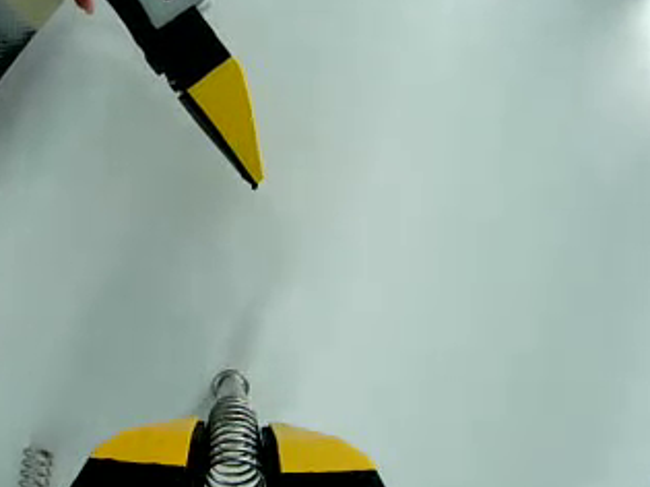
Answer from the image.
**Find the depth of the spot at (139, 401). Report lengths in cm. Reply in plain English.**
The spot at (139, 401) sits 18.2 centimetres from the camera.

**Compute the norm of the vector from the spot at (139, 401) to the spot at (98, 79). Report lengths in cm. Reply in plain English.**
From the spot at (139, 401) to the spot at (98, 79) it is 17.2 centimetres.

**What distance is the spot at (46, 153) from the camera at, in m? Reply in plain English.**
In this image, the depth of the spot at (46, 153) is roughly 0.190 metres.

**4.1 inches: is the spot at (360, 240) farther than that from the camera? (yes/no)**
yes

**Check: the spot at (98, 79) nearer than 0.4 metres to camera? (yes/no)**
yes

